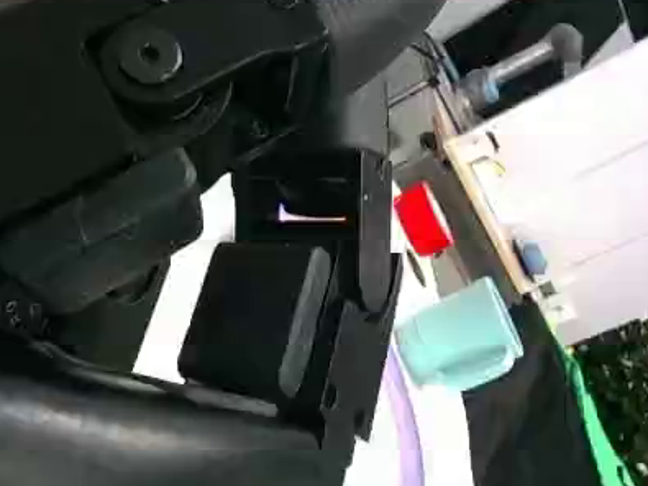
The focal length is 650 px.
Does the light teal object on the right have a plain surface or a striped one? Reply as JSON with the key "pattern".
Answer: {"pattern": "plain"}
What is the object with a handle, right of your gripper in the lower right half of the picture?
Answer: A light teal mug
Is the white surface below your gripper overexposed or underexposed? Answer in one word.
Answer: Overexposed
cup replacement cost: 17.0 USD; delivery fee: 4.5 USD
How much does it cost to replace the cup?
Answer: 17.0 USD
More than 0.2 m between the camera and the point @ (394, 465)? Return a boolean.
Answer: true
